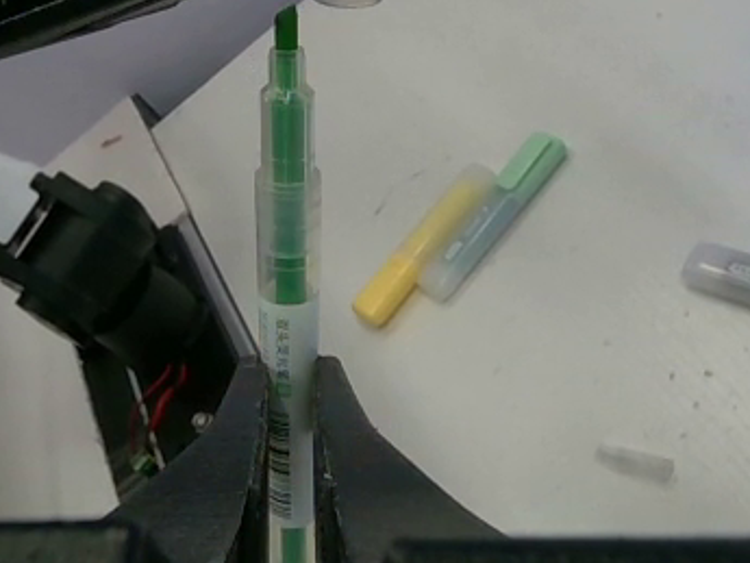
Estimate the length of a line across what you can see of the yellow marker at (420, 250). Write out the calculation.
Real size ≈ 11.7 cm
Opposite edges: (363, 320), (486, 171)
Size in pixels = √((486 - 363)² + (320 - 171)²) = 193 px
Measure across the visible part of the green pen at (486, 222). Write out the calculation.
Real size ≈ 11.7 cm
Opposite edges: (427, 295), (555, 138)
Size in pixels = √((555 - 427)² + (295 - 138)²) = 203 px
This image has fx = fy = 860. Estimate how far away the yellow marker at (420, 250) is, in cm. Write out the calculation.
Depth = focal length · real size / size in pixels = 860 · 11.7 / 193 = 52.1 cm
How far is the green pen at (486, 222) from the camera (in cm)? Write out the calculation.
Depth = focal length · real size / size in pixels = 860 · 11.7 / 203 = 49.6 cm
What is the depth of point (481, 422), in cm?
43.8
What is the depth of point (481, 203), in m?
0.498
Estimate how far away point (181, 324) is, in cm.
55.3
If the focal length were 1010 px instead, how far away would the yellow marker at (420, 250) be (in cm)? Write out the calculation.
Depth = focal length · real size / size in pixels = 1010 · 11.7 / 193 = 61.2 cm
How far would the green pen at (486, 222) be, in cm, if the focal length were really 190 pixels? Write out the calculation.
Depth = focal length · real size / size in pixels = 190 · 11.7 / 203 = 11.0 cm
